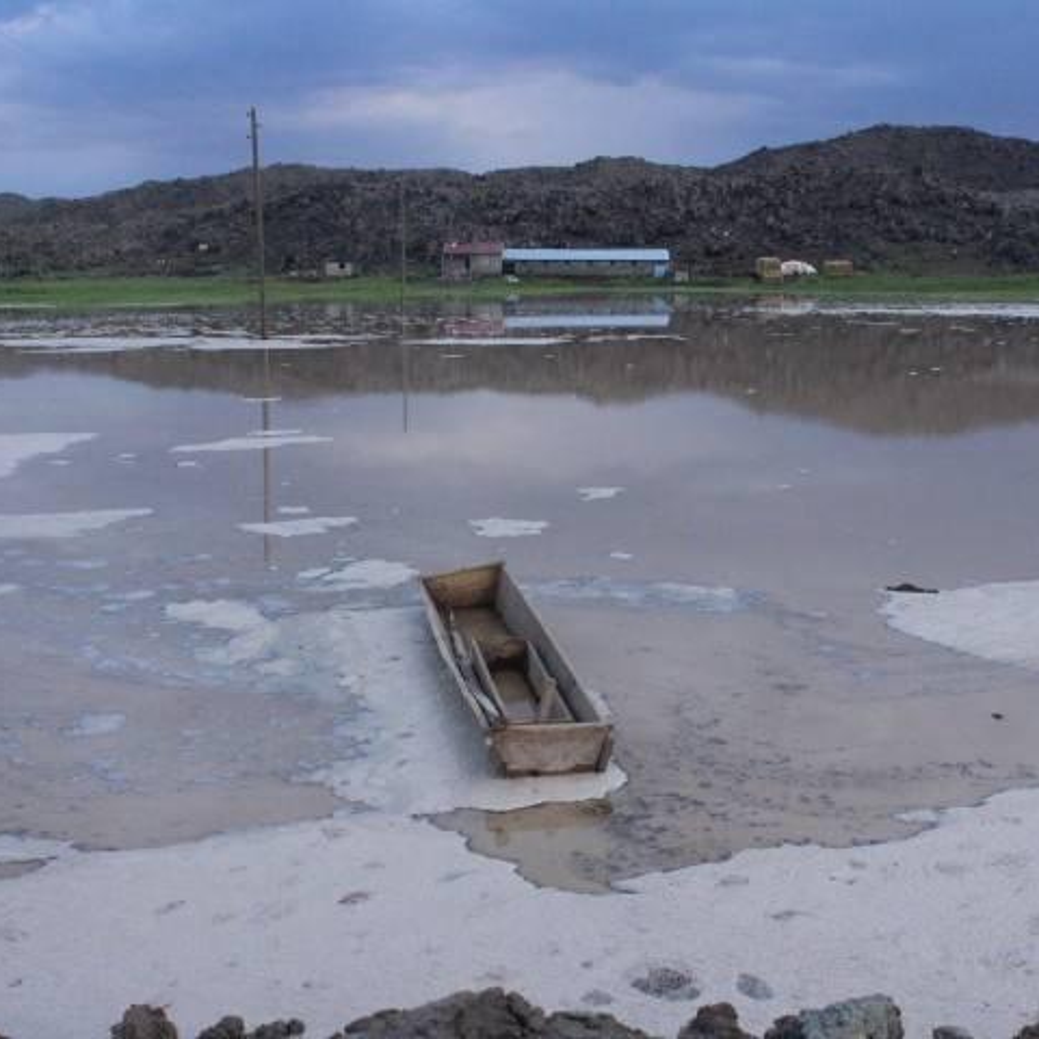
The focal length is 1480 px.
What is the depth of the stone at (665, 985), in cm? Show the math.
Opposite edges: (632, 981), (699, 992)
Physical span ≈ 25.9 cm
Span in pixels = √((699 - 632)² + (992 - 981)²) = 68 px
Depth = focal length · physical span / span in pixels = 1480 · 25.9 / 68 = 563.7 cm
